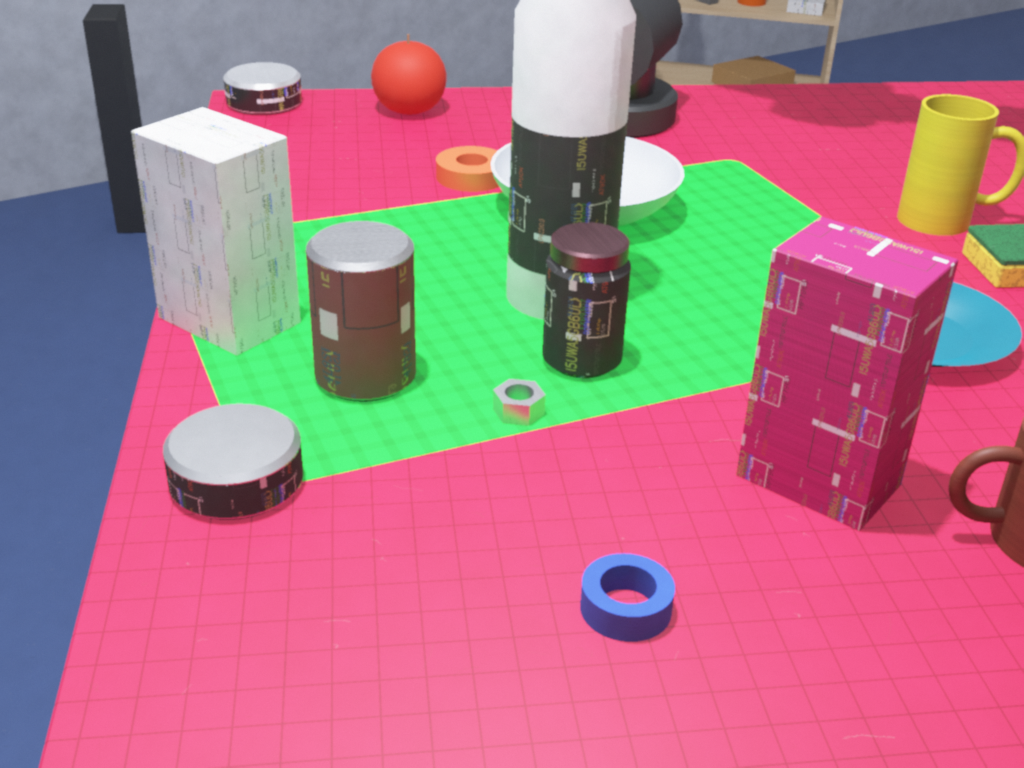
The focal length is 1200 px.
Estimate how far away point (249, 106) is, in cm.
132.0
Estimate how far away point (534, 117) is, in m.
0.88
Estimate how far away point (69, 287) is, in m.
2.83
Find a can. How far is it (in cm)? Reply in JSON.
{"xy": [262, 88], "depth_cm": 131.0}
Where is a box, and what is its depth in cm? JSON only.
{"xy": [842, 367], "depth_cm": 70.7}
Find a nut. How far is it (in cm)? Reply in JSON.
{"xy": [519, 402], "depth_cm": 82.8}
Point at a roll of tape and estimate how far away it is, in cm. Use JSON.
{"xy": [466, 169], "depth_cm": 116.8}
